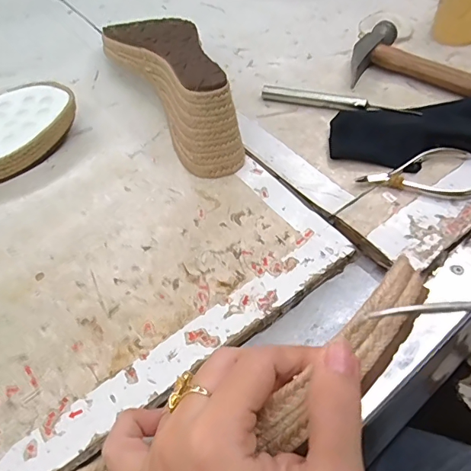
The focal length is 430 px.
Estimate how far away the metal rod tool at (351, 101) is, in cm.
41.3
